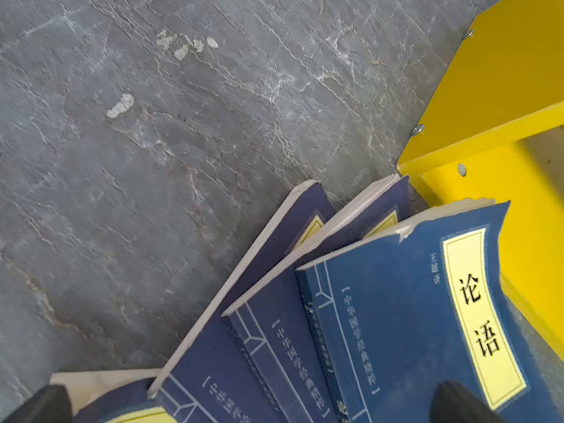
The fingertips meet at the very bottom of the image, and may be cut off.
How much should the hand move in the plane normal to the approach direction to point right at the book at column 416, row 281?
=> right 0.093 metres; down 0.035 metres
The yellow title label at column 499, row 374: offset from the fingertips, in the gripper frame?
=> right 0.147 metres; down 0.087 metres; forward 0.080 metres
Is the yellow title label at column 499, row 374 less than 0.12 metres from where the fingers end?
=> no
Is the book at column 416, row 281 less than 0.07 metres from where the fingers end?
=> no
